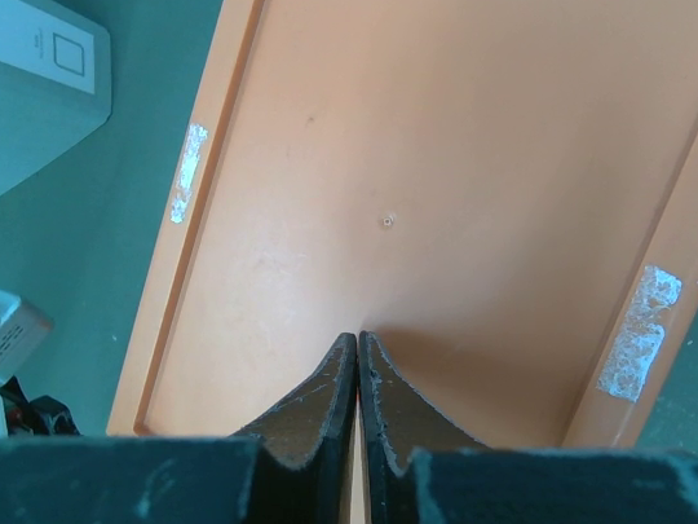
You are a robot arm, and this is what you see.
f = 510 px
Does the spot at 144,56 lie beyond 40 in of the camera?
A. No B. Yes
A
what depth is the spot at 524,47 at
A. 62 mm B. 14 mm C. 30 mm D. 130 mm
D
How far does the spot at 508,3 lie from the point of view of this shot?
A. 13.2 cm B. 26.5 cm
A
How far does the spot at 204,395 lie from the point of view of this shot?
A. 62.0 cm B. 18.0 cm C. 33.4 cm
B
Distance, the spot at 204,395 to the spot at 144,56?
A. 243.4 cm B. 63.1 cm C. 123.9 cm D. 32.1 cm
D
